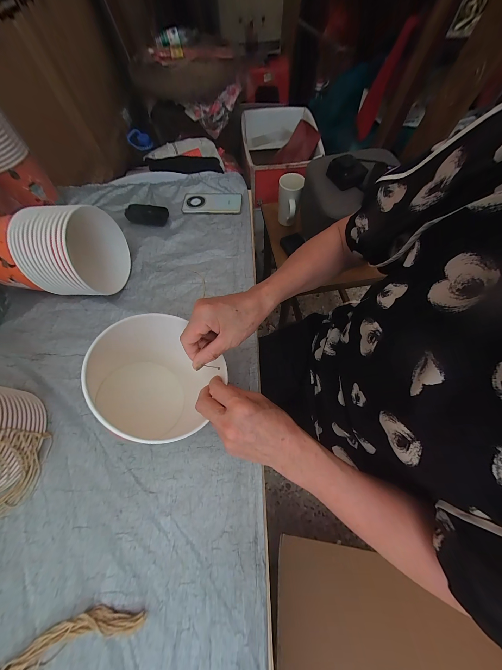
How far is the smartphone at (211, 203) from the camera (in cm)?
61.5
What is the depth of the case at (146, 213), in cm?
58.3
